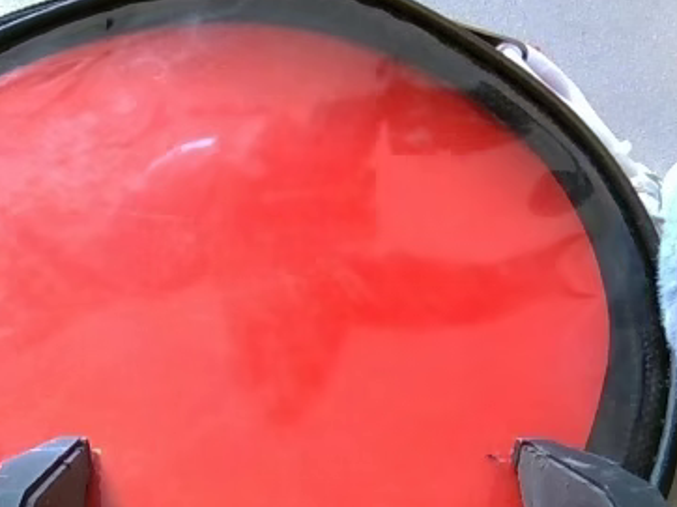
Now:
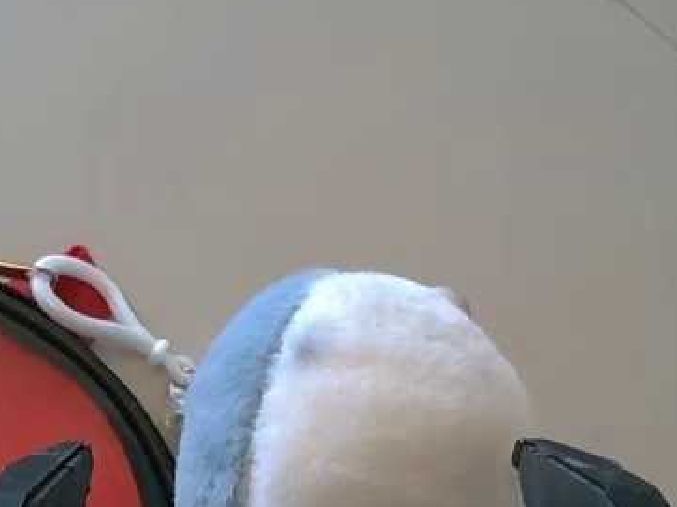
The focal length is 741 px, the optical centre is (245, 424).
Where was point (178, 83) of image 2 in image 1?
out of view
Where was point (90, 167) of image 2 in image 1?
out of view
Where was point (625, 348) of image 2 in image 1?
out of view
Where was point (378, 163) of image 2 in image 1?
out of view
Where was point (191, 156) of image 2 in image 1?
out of view
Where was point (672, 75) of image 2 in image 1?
out of view
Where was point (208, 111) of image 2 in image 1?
out of view
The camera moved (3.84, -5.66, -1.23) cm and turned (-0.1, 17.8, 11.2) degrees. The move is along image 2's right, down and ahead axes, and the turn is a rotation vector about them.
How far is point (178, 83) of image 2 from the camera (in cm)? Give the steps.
Match in image 1: out of view, so can't triangulate
Estimated depth ≈ 23.4 cm
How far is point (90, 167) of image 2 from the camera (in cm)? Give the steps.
Match in image 1: out of view, so can't triangulate
Estimated depth ≈ 21.3 cm
